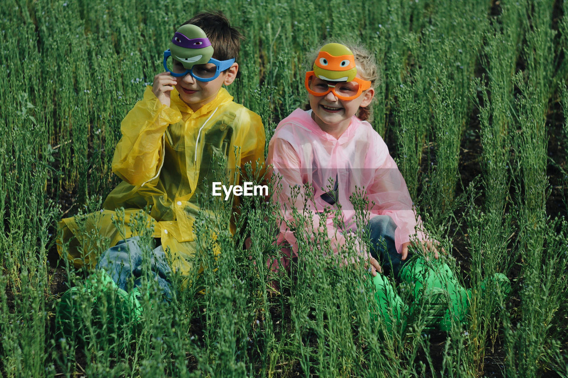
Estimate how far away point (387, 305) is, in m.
2.428
